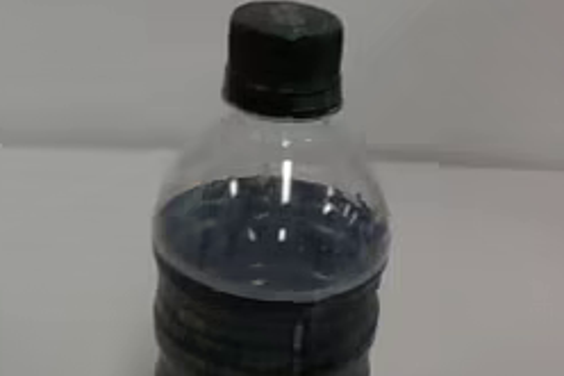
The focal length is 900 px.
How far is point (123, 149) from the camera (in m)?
0.551
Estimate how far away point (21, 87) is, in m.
0.518
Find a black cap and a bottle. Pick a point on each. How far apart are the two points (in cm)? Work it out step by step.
Black cap: pixel (271, 58), depth ≈ 22.3 cm
Bottle: pixel (271, 256), depth ≈ 23.6 cm
Gap across the image ≈ 4.9 cm
Depth gap = 23.6 − 22.3 = 1.3 cm
Distance = √(gap across the image² + depth gap²) = √(4.9² + 1.3²) = 5.1 cm
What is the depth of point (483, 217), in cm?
54.5
